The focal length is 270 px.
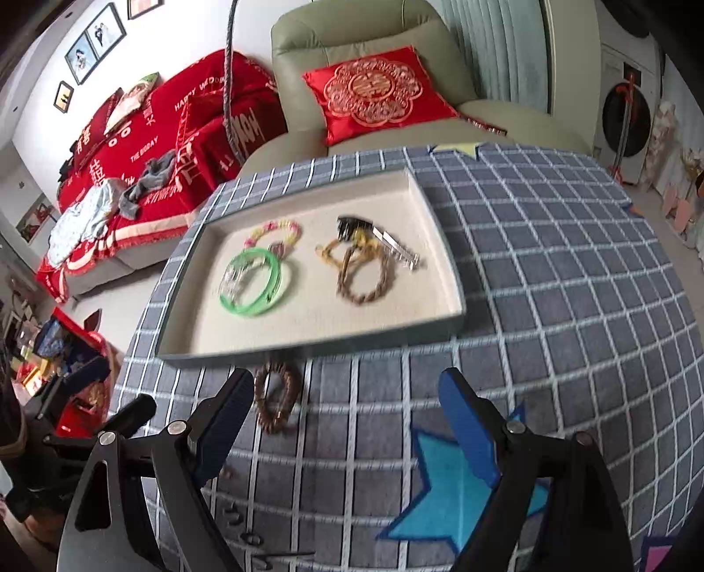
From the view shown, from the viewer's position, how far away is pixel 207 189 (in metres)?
0.81

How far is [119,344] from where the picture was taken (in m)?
1.16

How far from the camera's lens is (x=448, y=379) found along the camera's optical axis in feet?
0.34

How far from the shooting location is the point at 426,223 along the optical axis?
25.9cm

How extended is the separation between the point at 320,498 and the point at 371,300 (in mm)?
167

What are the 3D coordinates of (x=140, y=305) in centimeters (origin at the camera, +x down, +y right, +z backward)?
(3.0, -120.6, -127.0)

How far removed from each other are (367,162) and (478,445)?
16.19 inches

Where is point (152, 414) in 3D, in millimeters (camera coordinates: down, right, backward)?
(77, -130, -138)

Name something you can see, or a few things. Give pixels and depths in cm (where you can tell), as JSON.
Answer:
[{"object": "blue star", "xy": [449, 497], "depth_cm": 13.5}, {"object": "checked tablecloth", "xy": [572, 273], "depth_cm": 19.5}, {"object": "red cushion", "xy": [374, 93], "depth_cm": 64.7}, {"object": "tray", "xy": [440, 246], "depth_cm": 22.0}, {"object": "braided brown bracelet", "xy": [365, 282]}, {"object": "red throw", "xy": [144, 132], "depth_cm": 108.6}]

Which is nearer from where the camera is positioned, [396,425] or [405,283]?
[396,425]

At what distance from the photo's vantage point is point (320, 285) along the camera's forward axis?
25.9 centimetres

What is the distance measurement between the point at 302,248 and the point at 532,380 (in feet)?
0.85

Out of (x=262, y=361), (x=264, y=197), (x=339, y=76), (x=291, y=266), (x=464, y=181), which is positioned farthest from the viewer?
(x=339, y=76)

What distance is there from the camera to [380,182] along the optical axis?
0.31 metres

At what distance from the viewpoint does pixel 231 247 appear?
340 millimetres

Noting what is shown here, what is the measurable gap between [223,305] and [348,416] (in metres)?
0.17

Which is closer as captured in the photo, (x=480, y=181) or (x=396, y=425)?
(x=396, y=425)

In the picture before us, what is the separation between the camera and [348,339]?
18.8 cm
